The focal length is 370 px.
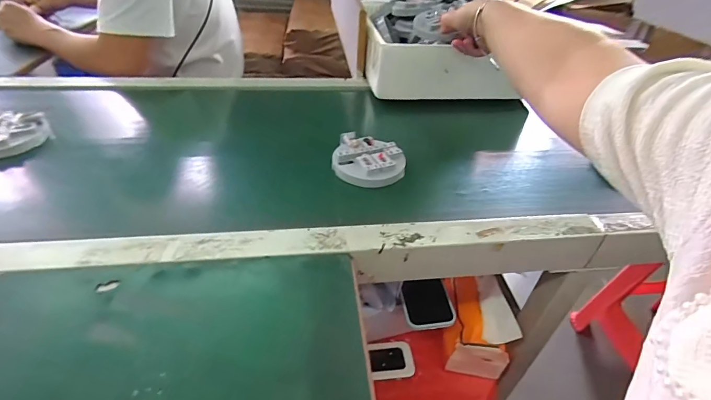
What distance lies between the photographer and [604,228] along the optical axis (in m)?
0.46

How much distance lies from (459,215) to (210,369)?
323 mm

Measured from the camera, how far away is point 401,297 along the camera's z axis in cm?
57.8

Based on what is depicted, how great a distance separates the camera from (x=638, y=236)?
1.489ft

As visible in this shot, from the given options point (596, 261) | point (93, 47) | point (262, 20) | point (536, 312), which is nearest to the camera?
point (596, 261)

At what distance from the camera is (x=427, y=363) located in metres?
0.61

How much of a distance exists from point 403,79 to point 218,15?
19.58 inches

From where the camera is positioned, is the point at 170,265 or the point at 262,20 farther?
the point at 262,20

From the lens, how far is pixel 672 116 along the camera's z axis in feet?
0.87

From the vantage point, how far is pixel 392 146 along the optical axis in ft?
1.80

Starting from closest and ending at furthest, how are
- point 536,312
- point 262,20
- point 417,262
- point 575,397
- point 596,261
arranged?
point 417,262
point 596,261
point 536,312
point 575,397
point 262,20

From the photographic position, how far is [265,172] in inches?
39.79

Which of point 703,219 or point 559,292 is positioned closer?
point 703,219

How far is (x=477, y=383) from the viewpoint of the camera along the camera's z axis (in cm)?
59.5

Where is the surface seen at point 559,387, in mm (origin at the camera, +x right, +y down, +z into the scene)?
(645, 592, 1169)

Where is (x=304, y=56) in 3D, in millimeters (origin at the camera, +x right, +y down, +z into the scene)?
(-293, -824, 2124)

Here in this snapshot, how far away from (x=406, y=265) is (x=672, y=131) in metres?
0.27

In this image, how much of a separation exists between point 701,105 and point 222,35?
2.979 ft

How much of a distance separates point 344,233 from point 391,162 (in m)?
0.14

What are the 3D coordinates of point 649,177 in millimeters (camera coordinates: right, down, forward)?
(221, -17, 279)

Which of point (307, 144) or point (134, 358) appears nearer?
point (134, 358)

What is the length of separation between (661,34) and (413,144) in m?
1.48

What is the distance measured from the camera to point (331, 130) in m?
0.81
